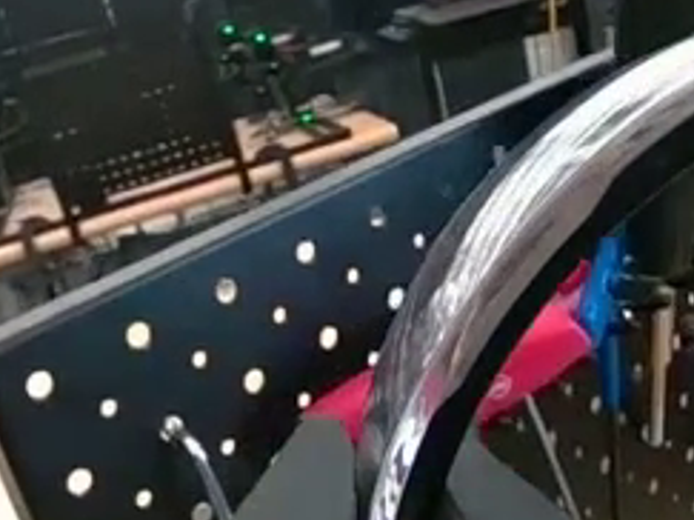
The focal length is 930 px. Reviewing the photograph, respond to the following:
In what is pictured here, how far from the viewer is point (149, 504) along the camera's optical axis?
21.7 centimetres

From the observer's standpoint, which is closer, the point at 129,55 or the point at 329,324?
the point at 329,324

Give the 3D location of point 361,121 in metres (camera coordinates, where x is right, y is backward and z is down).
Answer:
(0.038, -2.662, -0.392)

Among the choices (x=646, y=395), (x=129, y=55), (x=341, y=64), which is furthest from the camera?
(x=341, y=64)

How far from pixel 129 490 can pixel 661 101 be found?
6.54 inches

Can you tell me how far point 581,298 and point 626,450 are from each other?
9.4 cm

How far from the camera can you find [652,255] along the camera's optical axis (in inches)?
11.11

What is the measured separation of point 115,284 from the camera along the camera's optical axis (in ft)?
0.689

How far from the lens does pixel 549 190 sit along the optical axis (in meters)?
0.085

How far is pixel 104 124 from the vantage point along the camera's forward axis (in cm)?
233.0

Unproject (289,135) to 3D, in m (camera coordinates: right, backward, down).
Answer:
(-0.165, -2.656, -0.352)

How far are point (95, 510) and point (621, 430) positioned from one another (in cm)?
19.3

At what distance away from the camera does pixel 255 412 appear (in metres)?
0.231

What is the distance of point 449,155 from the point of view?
0.885 ft

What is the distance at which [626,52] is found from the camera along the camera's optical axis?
25.4 centimetres

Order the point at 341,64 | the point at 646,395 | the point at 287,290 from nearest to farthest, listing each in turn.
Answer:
the point at 287,290 < the point at 646,395 < the point at 341,64

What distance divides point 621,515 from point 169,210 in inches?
83.55

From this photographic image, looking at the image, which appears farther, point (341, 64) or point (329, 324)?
point (341, 64)

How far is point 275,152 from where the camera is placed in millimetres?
2517

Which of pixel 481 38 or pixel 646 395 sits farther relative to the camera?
pixel 481 38

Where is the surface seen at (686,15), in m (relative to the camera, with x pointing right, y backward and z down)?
(0.087, -0.244, -0.063)

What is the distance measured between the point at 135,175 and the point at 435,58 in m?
0.854

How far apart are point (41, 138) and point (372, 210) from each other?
86.88 inches
